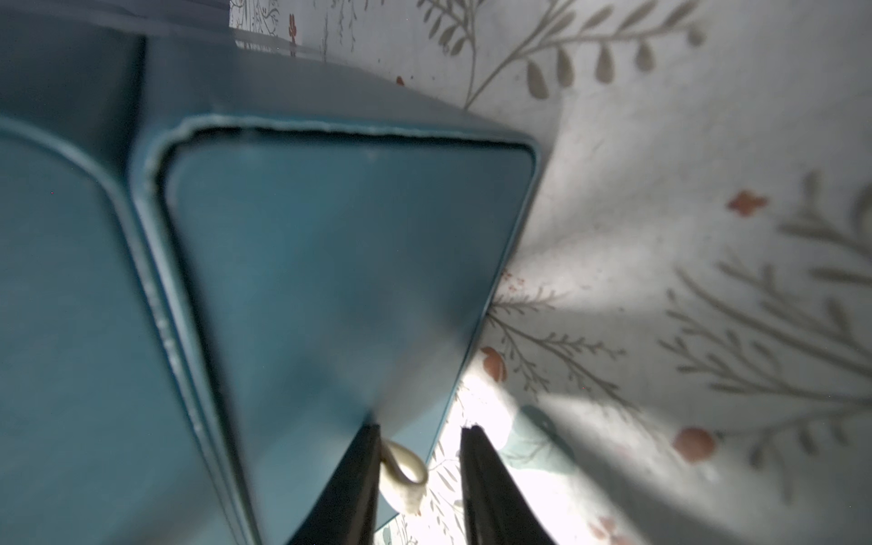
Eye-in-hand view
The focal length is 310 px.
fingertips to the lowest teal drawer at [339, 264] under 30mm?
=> no
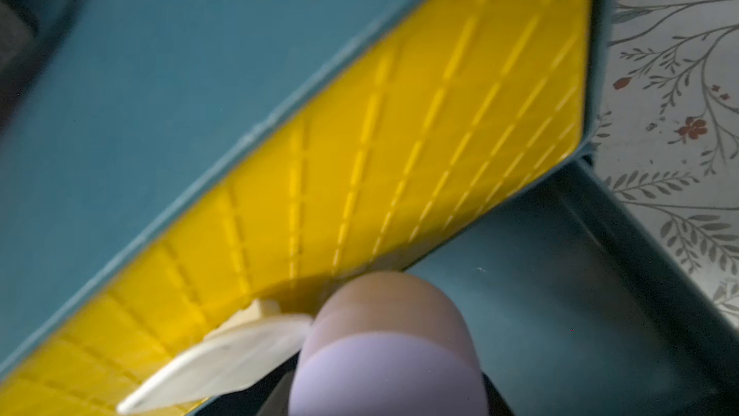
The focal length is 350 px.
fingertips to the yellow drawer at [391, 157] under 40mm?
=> no
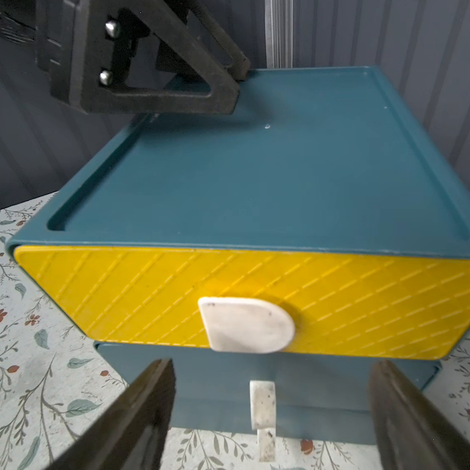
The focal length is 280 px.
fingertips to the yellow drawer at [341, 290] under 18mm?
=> no
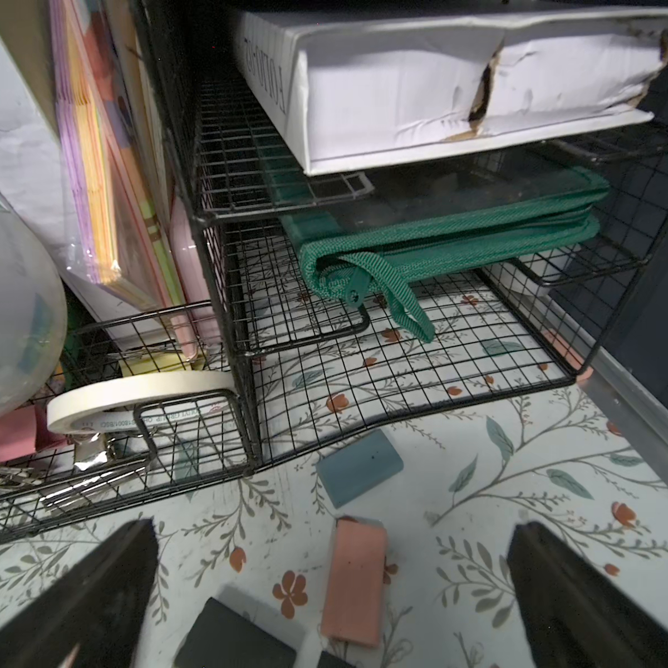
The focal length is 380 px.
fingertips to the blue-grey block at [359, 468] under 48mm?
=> no
